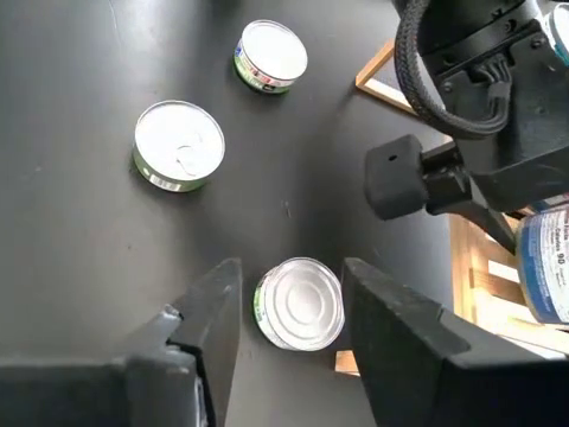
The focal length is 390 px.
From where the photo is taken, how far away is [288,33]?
479 millimetres

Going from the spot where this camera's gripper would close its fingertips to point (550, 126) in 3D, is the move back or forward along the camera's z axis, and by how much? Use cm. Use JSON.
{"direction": "forward", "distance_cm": 6.4}

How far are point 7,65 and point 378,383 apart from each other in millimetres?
436

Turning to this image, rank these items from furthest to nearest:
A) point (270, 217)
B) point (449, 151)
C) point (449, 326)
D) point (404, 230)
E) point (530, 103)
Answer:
point (404, 230), point (270, 217), point (449, 151), point (530, 103), point (449, 326)

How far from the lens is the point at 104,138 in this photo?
1.192ft

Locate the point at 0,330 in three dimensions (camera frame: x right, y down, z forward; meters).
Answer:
(-0.215, 0.089, 0.276)

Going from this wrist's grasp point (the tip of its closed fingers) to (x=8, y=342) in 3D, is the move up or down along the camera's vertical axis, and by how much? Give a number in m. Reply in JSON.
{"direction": "down", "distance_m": 0.079}

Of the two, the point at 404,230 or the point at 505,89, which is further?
the point at 404,230

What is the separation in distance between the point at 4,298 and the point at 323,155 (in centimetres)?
35.6

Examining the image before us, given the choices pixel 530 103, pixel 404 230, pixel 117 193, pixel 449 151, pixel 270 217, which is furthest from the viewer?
pixel 404 230

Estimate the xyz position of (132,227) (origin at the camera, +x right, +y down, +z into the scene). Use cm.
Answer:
(-14.1, 1.2, 34.6)

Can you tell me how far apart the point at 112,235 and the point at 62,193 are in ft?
0.188

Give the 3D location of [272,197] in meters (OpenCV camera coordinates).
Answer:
(-0.014, -0.018, 0.424)

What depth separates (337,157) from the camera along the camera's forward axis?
486 mm

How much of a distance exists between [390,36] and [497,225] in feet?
1.520

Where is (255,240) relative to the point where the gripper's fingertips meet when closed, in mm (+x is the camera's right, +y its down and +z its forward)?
(-33, 9, 287)

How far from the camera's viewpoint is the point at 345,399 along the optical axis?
0.068m

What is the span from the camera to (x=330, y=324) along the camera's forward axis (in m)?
0.076

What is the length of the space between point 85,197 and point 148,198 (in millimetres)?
56

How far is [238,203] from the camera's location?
40.2cm

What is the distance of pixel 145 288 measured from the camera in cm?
33.2

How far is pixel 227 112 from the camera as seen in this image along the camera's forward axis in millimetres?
438

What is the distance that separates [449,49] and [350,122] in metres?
0.310

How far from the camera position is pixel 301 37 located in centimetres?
53.6

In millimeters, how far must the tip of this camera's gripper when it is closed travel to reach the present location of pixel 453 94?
165

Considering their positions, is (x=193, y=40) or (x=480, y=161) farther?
(x=193, y=40)
